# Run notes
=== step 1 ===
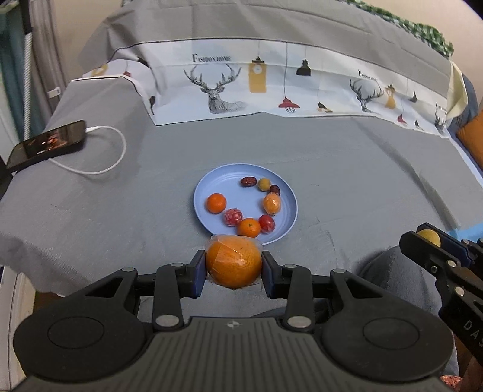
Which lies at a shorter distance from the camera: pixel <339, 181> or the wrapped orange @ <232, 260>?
the wrapped orange @ <232, 260>

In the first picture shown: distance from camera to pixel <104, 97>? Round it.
about 15 inches

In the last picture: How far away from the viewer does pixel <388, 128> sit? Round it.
about 27 inches

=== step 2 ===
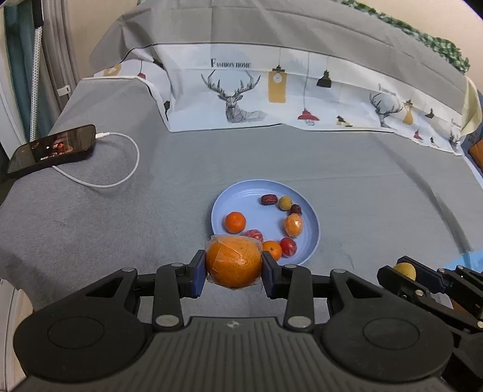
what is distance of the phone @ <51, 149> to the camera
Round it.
about 10 inches

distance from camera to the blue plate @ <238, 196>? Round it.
about 17 inches

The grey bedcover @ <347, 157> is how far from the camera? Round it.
about 23 inches

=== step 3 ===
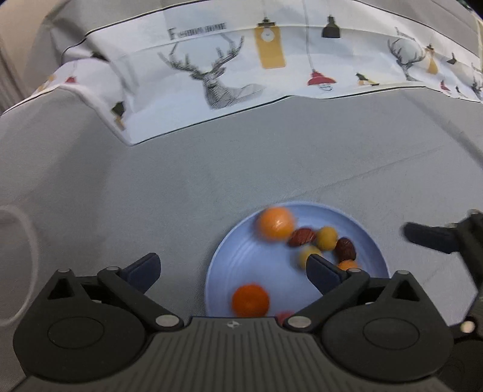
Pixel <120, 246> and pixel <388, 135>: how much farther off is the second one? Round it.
about 4 inches

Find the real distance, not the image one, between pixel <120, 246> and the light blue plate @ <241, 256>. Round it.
about 6 inches

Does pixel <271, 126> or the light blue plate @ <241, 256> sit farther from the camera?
pixel <271, 126>

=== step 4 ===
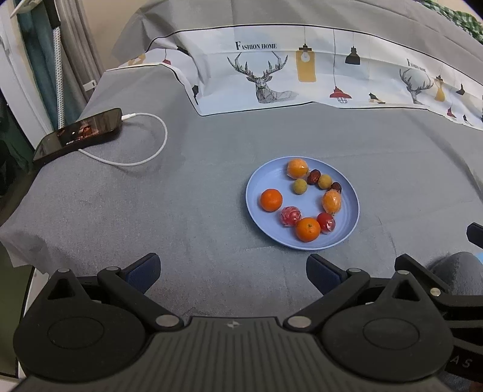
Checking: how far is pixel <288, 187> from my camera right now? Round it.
about 16 inches

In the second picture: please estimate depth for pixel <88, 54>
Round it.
about 26 inches

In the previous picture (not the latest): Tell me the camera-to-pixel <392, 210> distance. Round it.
about 10 inches

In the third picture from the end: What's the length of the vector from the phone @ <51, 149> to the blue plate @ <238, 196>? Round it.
about 14 inches

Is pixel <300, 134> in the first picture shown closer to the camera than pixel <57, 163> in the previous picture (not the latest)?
nope

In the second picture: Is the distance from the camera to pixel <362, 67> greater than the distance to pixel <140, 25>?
yep

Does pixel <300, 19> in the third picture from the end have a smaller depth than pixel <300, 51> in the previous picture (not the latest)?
nope

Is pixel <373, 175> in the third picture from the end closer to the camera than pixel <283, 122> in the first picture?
yep

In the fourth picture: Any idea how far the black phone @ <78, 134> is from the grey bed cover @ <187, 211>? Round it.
about 8 inches

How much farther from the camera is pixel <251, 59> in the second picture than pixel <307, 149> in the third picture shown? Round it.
10 inches

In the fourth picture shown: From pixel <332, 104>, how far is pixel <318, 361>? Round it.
about 27 inches

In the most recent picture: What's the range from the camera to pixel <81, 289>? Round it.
about 3 inches

